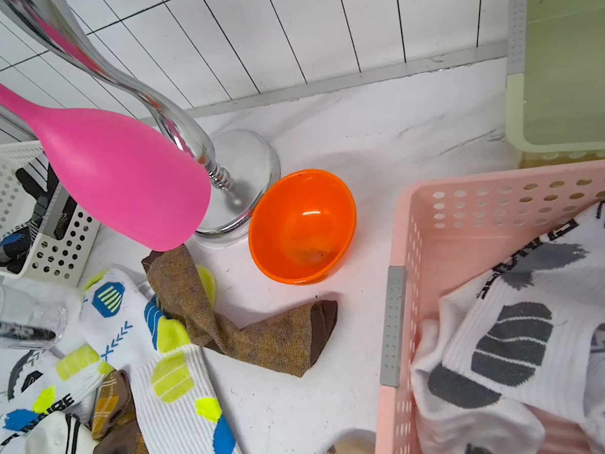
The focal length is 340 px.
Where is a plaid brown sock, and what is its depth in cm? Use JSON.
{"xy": [114, 429], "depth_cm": 36.7}
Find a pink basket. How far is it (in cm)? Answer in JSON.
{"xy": [464, 221], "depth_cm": 28.9}
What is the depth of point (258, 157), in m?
0.426
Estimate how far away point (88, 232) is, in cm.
53.3
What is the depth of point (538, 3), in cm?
32.7
